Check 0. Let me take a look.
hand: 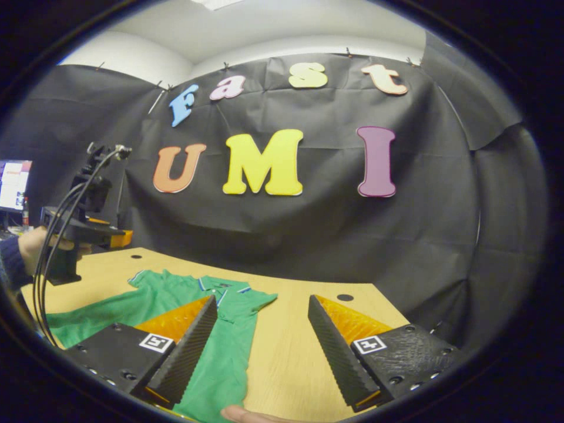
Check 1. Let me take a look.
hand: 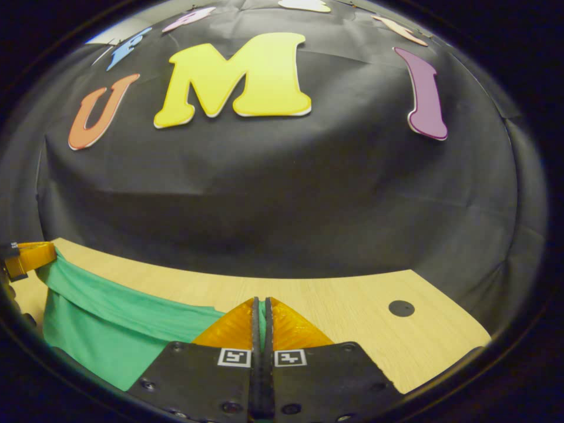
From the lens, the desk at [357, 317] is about 24.4 centimeters away.
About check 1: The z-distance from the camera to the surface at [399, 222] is 36.5 centimeters.
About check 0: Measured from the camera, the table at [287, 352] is 26.0 centimeters away.
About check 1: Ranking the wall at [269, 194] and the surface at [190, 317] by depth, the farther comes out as the wall at [269, 194].
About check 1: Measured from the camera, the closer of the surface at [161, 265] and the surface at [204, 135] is the surface at [204, 135].
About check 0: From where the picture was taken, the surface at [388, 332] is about 6.6 centimeters away.
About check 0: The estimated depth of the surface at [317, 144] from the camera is 70.4 centimeters.
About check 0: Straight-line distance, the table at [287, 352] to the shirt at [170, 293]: 35.7 centimeters.
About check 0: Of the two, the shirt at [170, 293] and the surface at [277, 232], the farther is the surface at [277, 232].
